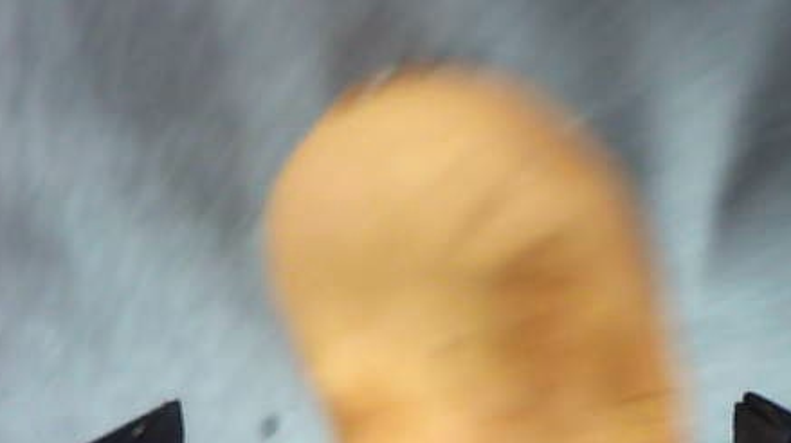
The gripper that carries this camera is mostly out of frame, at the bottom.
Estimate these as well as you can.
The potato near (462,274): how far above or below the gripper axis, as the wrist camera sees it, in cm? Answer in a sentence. Viewed through the wrist-mounted camera, the potato is displaced vertically from the gripper's boresight by 3.1 cm up.
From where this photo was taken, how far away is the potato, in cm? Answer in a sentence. Measured from the camera, the potato is 11.0 cm away.
